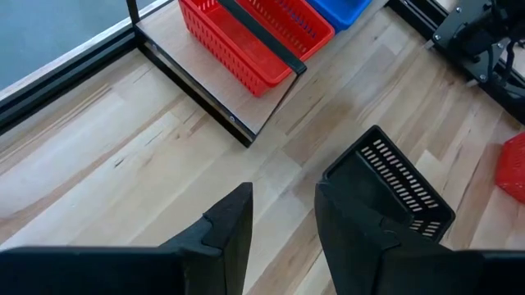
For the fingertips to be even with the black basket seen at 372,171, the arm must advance 10.4 in.
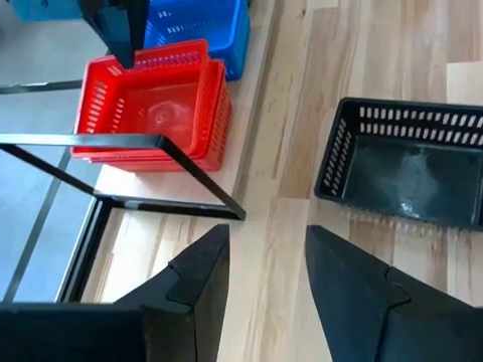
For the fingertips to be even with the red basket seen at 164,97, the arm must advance 11.6 in.
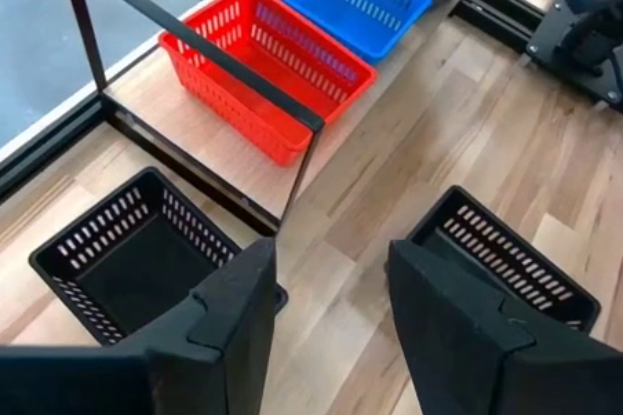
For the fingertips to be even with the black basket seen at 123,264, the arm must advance 9.2 in.
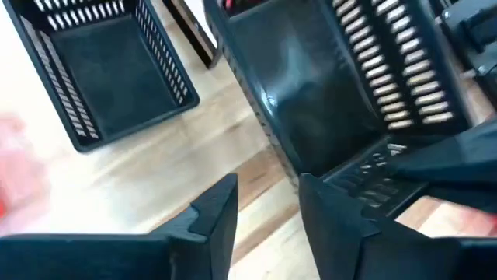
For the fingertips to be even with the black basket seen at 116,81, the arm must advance 7.3 in.
